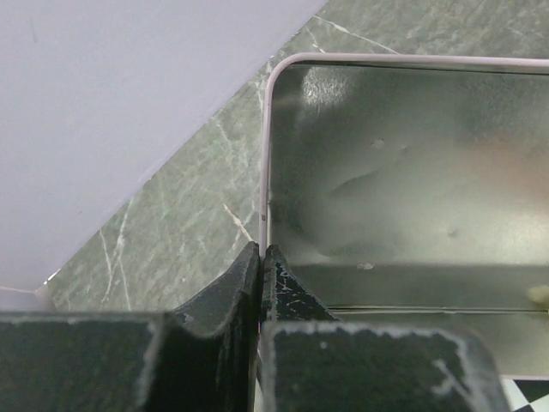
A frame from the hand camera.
Input: The spot at pixel (127, 16) or the spot at pixel (426, 321): which one is nearer the camera? Reply in plain English.
Output: The spot at pixel (426, 321) sits closer.
Input: depth from camera for the spot at pixel (402, 96)
Reply in plain English.
Output: 15.3 cm.
Input: Ranking the spot at pixel (260, 36) and the spot at pixel (431, 296) by distance from the camera, which comes out farther? Reply in plain English.
Output: Farther: the spot at pixel (260, 36)
Input: What's the range from the camera to the spot at pixel (425, 43)? Reply in plain English.
Output: 42.0 cm or so.
Input: The spot at pixel (29, 145) — depth? Reply in plain English.
Output: It's roughly 40.1 cm from the lens.
Input: How far would I have to move to get from the spot at pixel (425, 43) to the spot at pixel (29, 145) in a straight line? Reply in plain English.
Output: Looks like 45.3 cm.
